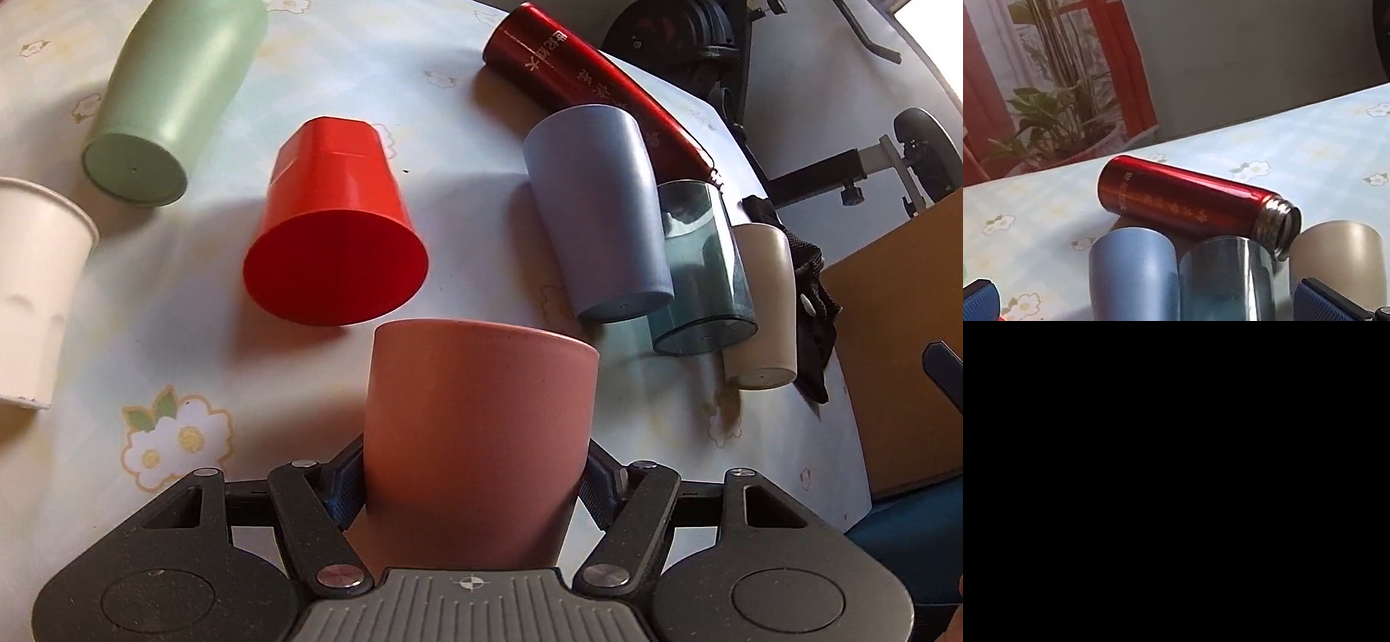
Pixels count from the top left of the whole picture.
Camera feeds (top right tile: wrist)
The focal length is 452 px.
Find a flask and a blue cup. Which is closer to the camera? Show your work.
Flask: pixel (1192, 204), depth ≈ 36.9 cm
Blue cup: pixel (1135, 304), depth ≈ 28.9 cm
Depths: 28.9 < 36.9
Closer: blue cup
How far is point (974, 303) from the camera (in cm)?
11.2
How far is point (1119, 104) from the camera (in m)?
1.17
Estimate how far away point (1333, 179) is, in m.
0.42
